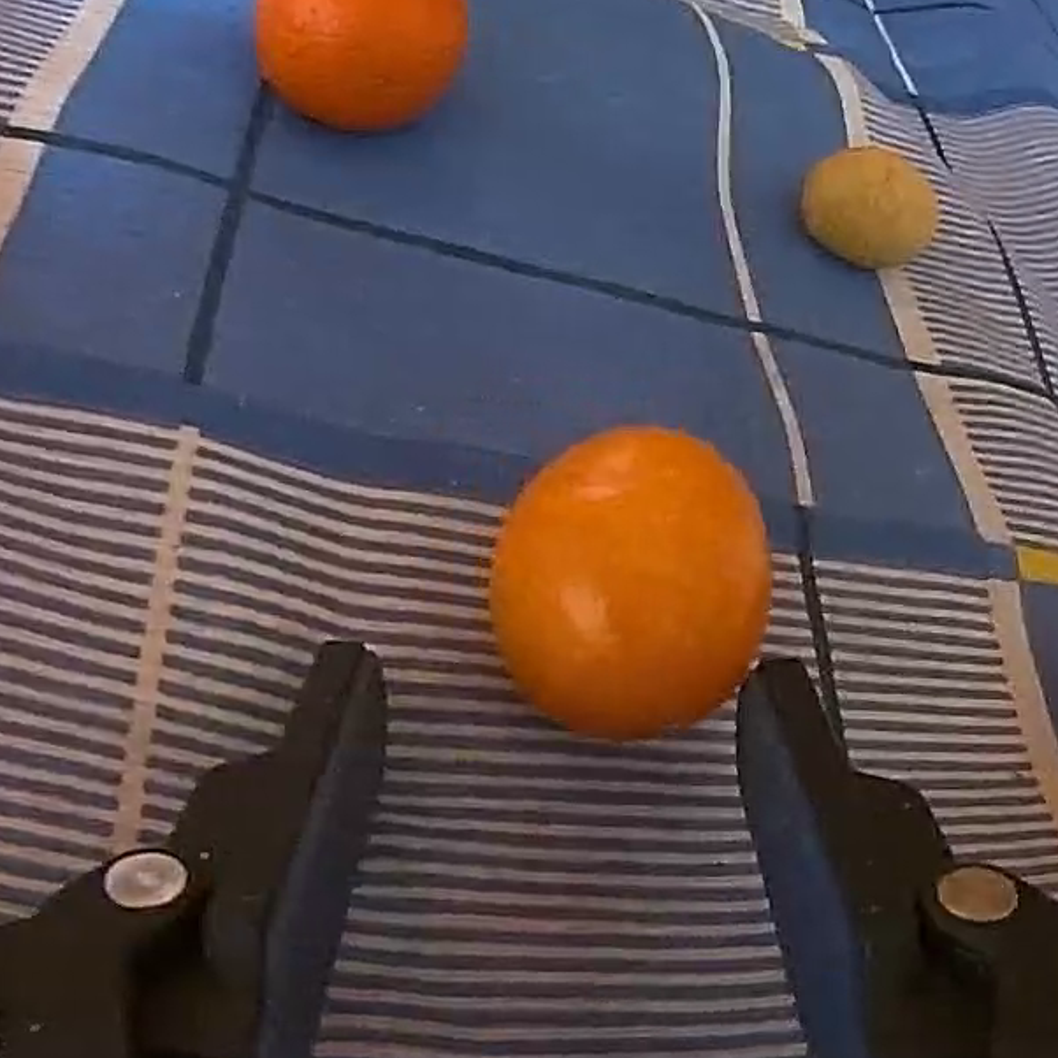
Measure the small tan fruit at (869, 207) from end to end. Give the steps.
Physical size ≈ 2.6 cm
Edge pixels: (869, 146), (869, 269)
Size in the image = 269 - 146 = 123 px
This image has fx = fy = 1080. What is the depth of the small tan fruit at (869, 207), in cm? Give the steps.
Depth = focal length · physical size / size in the image = 1080 · 2.6 / 123 = 22.8 cm
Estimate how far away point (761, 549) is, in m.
0.123
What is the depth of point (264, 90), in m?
0.188
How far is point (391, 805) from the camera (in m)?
0.115
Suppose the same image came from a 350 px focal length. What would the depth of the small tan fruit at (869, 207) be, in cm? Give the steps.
Depth = focal length · physical size / size in the image = 350 · 2.6 / 123 = 7.4 cm
